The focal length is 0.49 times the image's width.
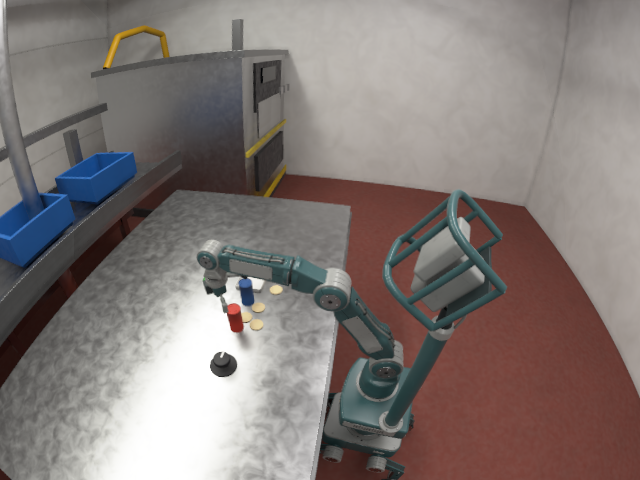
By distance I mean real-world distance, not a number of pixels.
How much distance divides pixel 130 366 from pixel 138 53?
5073 millimetres

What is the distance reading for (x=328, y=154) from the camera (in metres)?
4.560

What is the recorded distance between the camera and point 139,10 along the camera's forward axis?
11.345ft

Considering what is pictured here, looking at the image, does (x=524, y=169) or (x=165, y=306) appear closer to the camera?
(x=165, y=306)

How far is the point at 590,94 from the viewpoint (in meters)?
2.603

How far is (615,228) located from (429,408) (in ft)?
9.226

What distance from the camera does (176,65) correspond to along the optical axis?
251.7 cm

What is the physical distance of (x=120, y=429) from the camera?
0.809 m

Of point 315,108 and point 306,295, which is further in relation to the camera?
point 315,108

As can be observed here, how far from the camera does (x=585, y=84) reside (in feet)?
8.752

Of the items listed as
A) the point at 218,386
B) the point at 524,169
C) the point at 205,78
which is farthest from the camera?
the point at 524,169

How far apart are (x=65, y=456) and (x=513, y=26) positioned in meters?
5.647

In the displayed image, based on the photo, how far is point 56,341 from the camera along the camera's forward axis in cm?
104.9

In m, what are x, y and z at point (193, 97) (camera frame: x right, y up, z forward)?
(-1.248, 1.406, 2.696)

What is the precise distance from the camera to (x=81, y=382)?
92.1cm

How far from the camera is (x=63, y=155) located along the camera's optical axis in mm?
3544

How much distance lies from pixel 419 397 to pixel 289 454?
1343 mm

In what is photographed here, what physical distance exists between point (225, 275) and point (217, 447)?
0.580 meters

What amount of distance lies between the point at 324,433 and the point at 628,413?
2690 millimetres

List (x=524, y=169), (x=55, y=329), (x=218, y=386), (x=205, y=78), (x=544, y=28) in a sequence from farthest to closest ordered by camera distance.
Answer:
(x=524, y=169) > (x=544, y=28) > (x=205, y=78) > (x=55, y=329) > (x=218, y=386)

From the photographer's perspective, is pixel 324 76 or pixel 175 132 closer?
pixel 175 132

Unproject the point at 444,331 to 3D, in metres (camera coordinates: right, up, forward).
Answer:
(0.273, -0.201, 0.629)

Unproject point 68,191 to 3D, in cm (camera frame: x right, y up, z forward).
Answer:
(-196.0, 37.8, 186.8)
